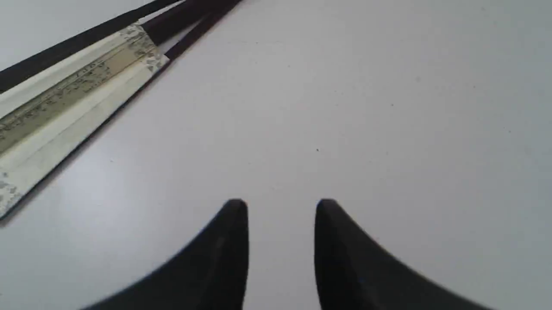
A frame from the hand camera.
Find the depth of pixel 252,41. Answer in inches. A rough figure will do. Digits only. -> 15
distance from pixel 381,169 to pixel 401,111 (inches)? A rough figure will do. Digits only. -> 2
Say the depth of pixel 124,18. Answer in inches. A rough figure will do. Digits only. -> 16
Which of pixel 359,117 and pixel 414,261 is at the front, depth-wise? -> pixel 414,261
